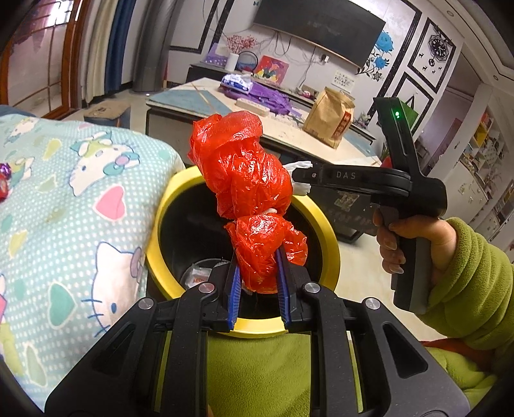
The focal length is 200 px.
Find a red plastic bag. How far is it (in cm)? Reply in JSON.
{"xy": [250, 183], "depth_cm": 11.3}
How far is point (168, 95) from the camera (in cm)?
71.7
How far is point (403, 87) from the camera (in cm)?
150.3
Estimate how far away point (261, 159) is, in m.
0.121
